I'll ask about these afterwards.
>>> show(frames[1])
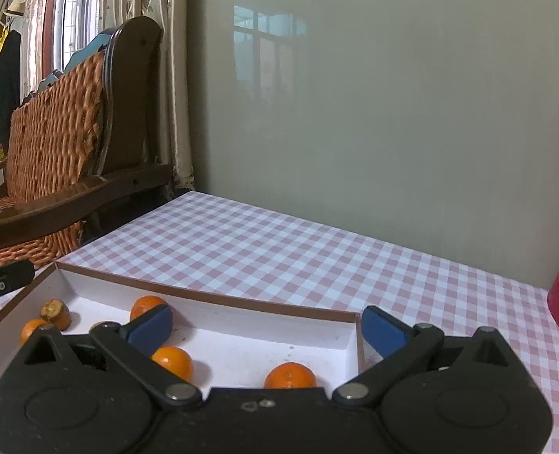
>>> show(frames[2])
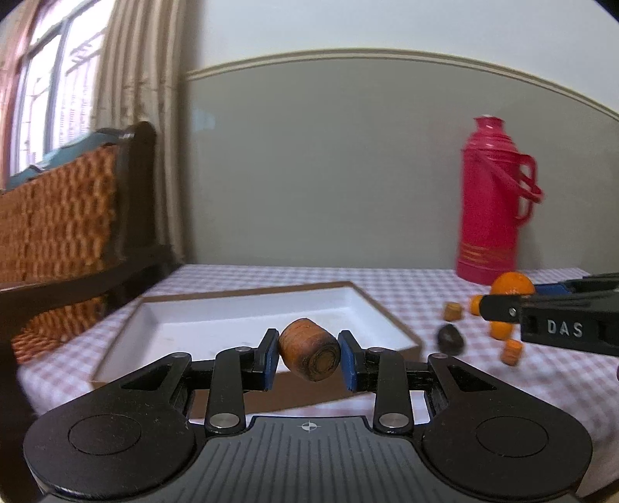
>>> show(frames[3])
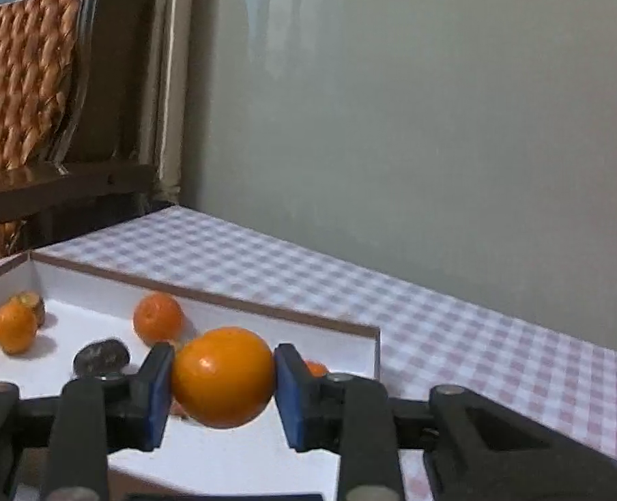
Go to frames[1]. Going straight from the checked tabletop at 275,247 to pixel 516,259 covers 38 cm.
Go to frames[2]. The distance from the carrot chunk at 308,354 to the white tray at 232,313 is 31 cm.
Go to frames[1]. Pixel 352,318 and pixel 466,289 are 20 cm apart.
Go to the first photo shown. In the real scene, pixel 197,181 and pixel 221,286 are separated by 40 cm, point to point.
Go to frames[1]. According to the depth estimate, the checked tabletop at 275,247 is 40 cm from the camera.
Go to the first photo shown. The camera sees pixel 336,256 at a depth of 38 cm.
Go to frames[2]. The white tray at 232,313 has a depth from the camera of 41 cm.
